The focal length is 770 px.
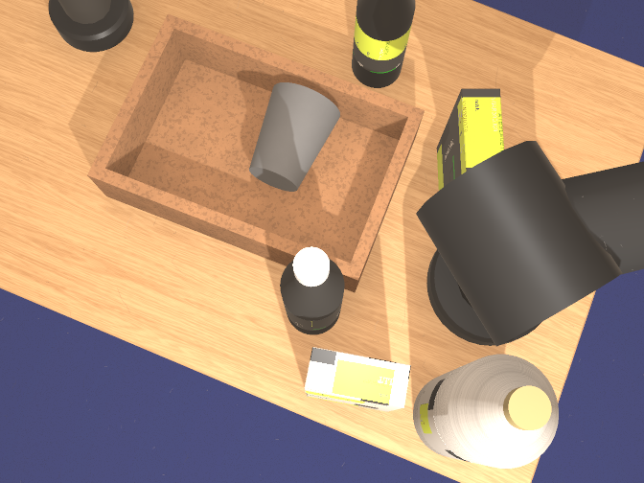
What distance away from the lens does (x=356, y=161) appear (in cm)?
89.2

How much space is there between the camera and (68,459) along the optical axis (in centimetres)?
159.4

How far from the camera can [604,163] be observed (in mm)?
896

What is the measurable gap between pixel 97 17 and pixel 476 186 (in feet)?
1.825

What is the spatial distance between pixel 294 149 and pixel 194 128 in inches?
5.74

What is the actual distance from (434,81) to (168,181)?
0.333 metres

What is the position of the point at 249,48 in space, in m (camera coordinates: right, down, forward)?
(-0.078, -0.210, 0.846)

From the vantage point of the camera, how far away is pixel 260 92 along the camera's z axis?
2.991ft

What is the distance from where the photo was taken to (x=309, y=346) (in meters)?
0.845

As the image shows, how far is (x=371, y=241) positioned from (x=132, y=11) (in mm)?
407

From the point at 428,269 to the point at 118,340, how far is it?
98.3cm

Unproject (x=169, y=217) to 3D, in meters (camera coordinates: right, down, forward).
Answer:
(-0.167, -0.027, 0.856)

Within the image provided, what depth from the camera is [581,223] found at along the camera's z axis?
1.736ft

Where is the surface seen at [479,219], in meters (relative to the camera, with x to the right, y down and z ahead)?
(0.108, -0.015, 0.525)

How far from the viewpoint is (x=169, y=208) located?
2.659 feet

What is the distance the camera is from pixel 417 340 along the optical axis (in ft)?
2.779

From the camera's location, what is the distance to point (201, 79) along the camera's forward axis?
3.002 ft
